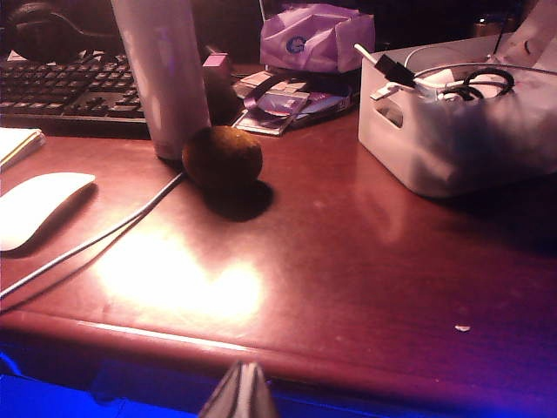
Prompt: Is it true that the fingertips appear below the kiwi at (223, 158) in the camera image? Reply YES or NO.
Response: YES.

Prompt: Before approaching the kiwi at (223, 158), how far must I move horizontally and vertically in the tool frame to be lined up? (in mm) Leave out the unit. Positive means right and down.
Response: (-46, 43)

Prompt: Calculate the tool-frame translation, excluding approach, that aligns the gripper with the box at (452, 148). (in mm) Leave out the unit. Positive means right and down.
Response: (136, 27)

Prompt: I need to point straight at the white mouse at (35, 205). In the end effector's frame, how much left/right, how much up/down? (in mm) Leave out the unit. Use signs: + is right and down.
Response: (-203, 79)

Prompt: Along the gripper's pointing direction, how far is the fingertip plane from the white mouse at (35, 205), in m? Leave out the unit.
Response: 0.227

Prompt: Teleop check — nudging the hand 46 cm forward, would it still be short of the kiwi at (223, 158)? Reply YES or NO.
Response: NO.

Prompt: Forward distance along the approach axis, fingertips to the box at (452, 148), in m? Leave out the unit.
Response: 0.227

